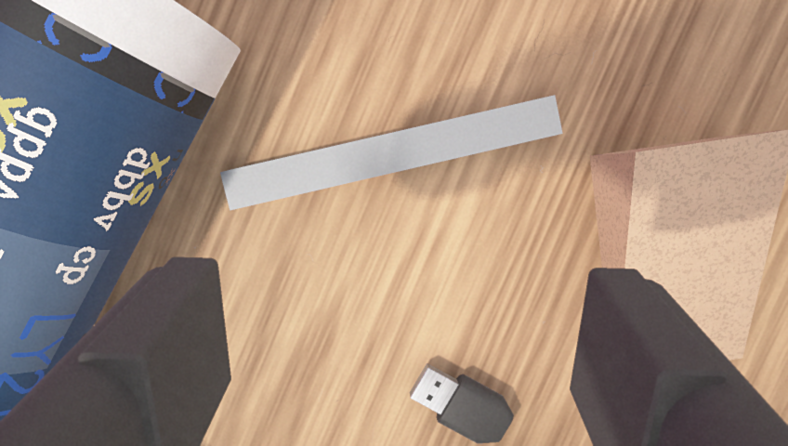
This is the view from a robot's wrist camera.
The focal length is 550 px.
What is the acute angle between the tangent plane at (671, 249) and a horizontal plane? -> 23°
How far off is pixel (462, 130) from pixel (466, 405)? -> 9 centimetres
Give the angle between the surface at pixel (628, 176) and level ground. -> 89°
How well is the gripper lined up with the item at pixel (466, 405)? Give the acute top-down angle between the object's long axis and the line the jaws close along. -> 29°
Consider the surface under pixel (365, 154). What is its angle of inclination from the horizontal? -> 0°
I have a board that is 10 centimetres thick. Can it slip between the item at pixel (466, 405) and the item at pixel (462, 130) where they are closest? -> no
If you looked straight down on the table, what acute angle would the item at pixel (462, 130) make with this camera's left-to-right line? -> 13°
